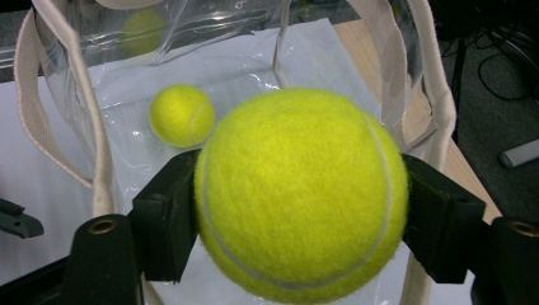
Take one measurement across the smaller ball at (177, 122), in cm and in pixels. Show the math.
True size ≈ 6.2 cm
Endpoints: (167, 142), (195, 88)
Size in pixels = sqrt((195 - 167)^2 + (142 - 88)^2) = 61 px
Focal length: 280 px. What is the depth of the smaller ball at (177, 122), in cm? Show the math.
Depth = focal length * true size / size in pixels = 280 * 6.2 / 61 = 28.5 cm
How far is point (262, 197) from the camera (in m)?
0.07
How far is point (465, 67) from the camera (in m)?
1.32
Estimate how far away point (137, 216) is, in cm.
6.8
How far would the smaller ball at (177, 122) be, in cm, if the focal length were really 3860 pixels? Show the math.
Depth = focal length * true size / size in pixels = 3860 * 6.2 / 61 = 392.3 cm
